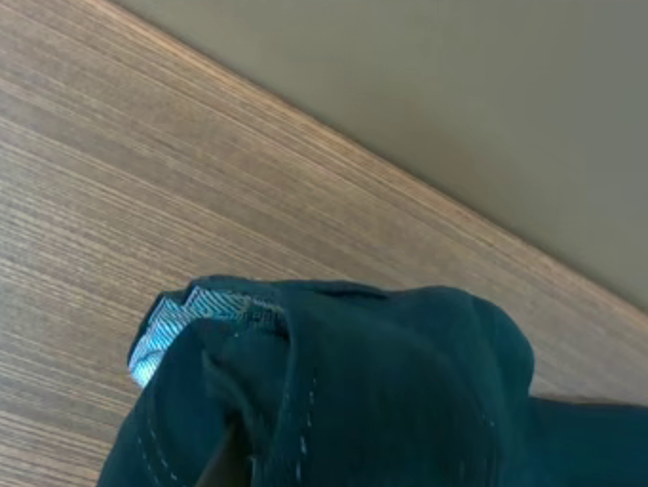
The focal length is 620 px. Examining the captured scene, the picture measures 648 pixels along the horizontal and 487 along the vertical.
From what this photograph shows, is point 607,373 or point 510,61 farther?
point 607,373

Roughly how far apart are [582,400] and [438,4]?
299mm

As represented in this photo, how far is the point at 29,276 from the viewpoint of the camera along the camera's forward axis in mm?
299

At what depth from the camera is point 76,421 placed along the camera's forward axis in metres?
0.289

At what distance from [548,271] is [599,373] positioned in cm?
8.2

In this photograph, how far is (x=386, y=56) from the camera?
349 millimetres

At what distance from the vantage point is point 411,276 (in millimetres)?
414

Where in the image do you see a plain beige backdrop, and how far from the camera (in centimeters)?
(529,33), 30.6 centimeters

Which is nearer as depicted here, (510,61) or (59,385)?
(59,385)

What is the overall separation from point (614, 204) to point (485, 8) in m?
0.177

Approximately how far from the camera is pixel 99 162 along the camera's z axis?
33.6 cm

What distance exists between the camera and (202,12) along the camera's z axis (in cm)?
36.0

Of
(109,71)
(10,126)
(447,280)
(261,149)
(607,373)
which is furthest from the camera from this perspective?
(607,373)

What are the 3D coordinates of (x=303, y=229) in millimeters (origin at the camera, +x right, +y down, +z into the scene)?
(-14, -9, 386)

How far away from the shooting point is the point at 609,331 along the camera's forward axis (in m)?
0.488

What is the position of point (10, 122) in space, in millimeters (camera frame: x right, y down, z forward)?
(-170, -65, 319)

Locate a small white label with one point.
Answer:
(162, 333)

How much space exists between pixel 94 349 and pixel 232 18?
204 millimetres

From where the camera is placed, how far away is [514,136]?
0.378 metres
